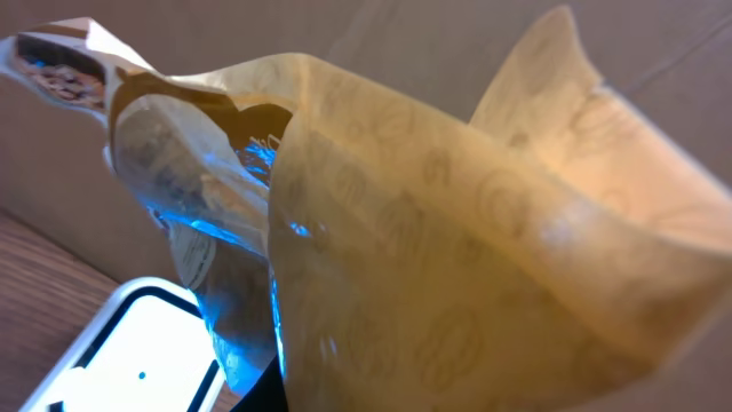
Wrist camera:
[request] Okay, point x=57, y=378 versus point x=46, y=143: which one's closer to the camera?
[reply] point x=57, y=378
[request] distance from camera to point x=109, y=356 (inches)? Round it. Leave out the unit.
[reply] 8
[request] I need the actual distance from point x=610, y=57 to point x=663, y=123, not the on-screen one. I need it in inches. Round it. Leave out the unit.
[reply] 2
[request] which of point x=610, y=57 and point x=57, y=190 does the camera see from farther away
[reply] point x=57, y=190
